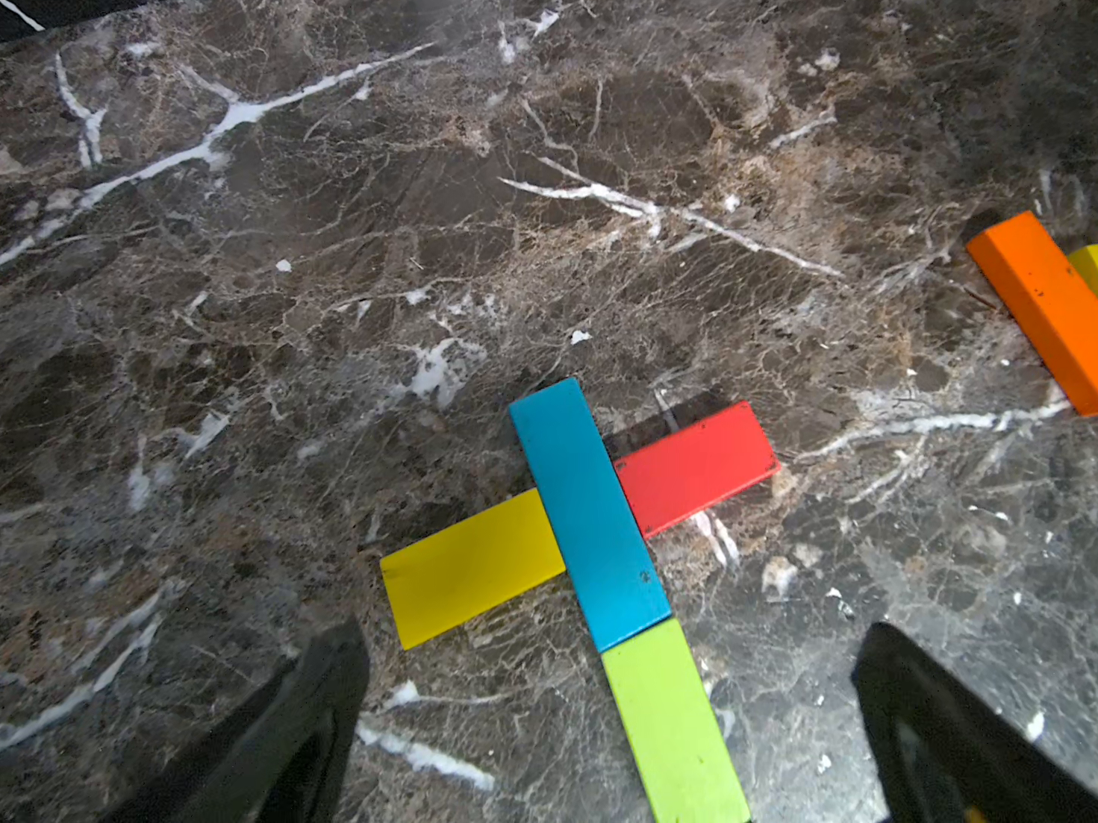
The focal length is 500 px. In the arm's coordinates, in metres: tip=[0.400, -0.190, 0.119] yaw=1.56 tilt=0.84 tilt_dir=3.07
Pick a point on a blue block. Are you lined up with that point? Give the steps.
Blue block: pixel (596, 529)
Where the gripper would land, going straight down: (586, 610)
Gap right in the image: about 0.003 m
Gap up in the image: about 0.025 m
Image right, in the arm's axes = (cos(yaw), sin(yaw)) = (cos(1.56), sin(1.56)) = (0.011, 1.000)
Image up, in the arm's axes = (-sin(yaw), cos(yaw)) = (-1.000, 0.011)
Move = gap right * image right + gap up * image up = 0.003 * (0.011, 1.000) + 0.025 * (-1.000, 0.011) = (-0.025, 0.003) m
Target = tip + move = (0.400, -0.190) + (-0.025, 0.003) = (0.375, -0.187) m
Distance to move = sqrt((-0.025)^2 + 0.003^2) = 0.025 m
Lined up (within 0.02 m)? 0.025 >= 0.02, so no
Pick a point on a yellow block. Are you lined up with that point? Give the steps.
Yellow block: pixel (491, 556)
Where the gripper would land, going straight down: (586, 610)
Gap right in the image: about -0.034 m
Gap up in the image: about 0.017 m
Image right, in the arm's axes = (cos(yaw), sin(yaw)) = (cos(1.56), sin(1.56)) = (0.011, 1.000)
Image up, in the arm's axes = (-sin(yaw), cos(yaw)) = (-1.000, 0.011)
Move = gap right * image right + gap up * image up = -0.034 * (0.011, 1.000) + 0.017 * (-1.000, 0.011) = (-0.017, -0.034) m
Target = tip + move = (0.400, -0.190) + (-0.017, -0.034) = (0.383, -0.224) m
Distance to move = sqrt((-0.017)^2 + (-0.034)^2) = 0.038 m
Lined up (within 0.02 m)? 0.038 >= 0.02, so no
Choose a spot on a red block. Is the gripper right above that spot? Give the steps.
Red block: pixel (710, 460)
Where the gripper would land, going straight down: (586, 610)
Gap right in the image: about 0.047 m
Gap up in the image: about 0.049 m
Image right, in the arm's axes = (cos(yaw), sin(yaw)) = (cos(1.56), sin(1.56)) = (0.011, 1.000)
Image up, in the arm's axes = (-sin(yaw), cos(yaw)) = (-1.000, 0.011)
Move = gap right * image right + gap up * image up = 0.047 * (0.011, 1.000) + 0.049 * (-1.000, 0.011) = (-0.048, 0.048) m
Target = tip + move = (0.400, -0.190) + (-0.048, 0.048) = (0.352, -0.142) m
Distance to move = sqrt((-0.048)^2 + 0.048^2) = 0.068 m
Lined up (within 0.02 m)? 0.068 >= 0.02, so no
